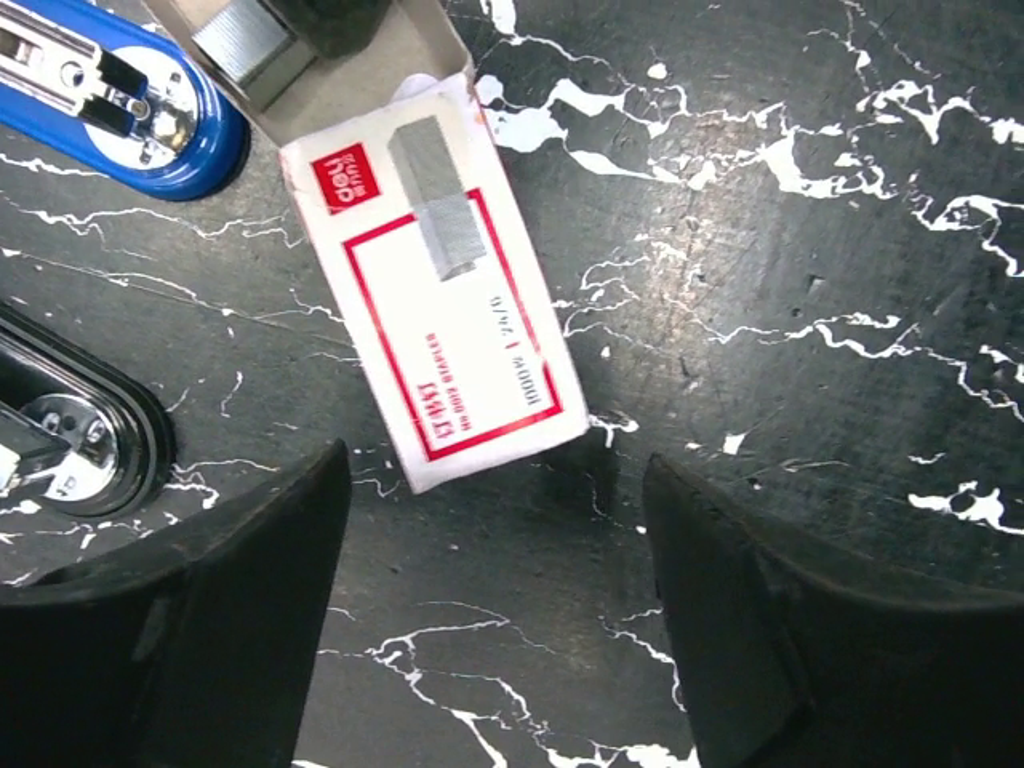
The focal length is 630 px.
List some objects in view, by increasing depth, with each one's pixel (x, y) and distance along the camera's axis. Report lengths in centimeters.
- silver staple strip: [420, 152], 11.1 cm
- blue stapler: [106, 92], 13.0 cm
- black stapler: [79, 437], 16.2 cm

